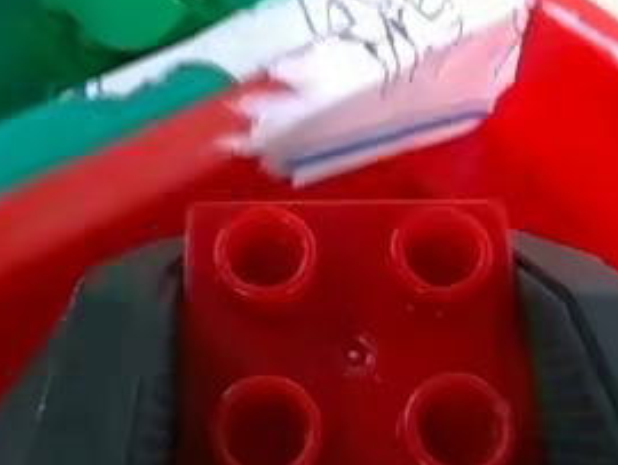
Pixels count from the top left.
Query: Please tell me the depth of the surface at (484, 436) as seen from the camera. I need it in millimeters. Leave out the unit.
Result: 77
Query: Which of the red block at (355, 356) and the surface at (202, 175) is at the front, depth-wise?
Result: red block at (355, 356)
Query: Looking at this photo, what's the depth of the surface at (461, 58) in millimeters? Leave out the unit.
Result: 142
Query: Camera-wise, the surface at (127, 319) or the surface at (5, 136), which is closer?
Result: surface at (127, 319)
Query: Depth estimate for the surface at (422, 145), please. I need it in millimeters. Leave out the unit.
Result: 147
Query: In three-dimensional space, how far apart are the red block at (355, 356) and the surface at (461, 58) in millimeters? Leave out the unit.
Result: 76
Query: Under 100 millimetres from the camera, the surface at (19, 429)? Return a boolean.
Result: True
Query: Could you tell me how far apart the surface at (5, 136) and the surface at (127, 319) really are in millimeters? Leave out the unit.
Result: 49
